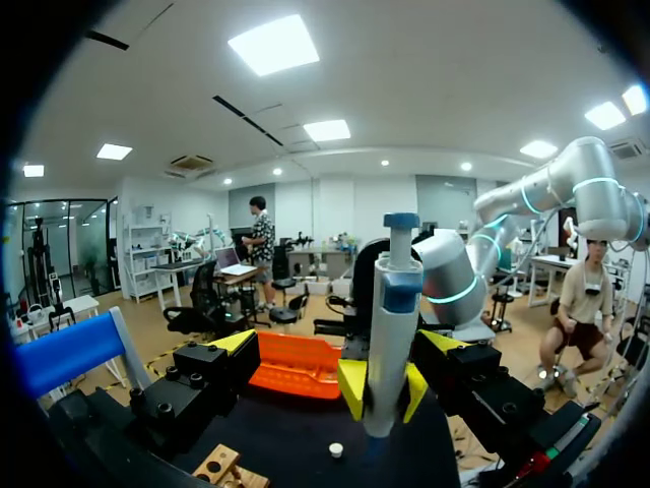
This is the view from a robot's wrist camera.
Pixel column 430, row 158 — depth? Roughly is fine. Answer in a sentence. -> Pixel column 430, row 158 appears at a camera distance of 363 centimeters.
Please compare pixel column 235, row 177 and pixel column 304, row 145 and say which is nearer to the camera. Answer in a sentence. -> Between pixel column 235, row 177 and pixel column 304, row 145, the one that comes first in depth is pixel column 304, row 145.
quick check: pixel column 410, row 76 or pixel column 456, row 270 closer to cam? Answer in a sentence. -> Of pixel column 410, row 76 and pixel column 456, row 270, the lower depth value goes to pixel column 456, row 270.
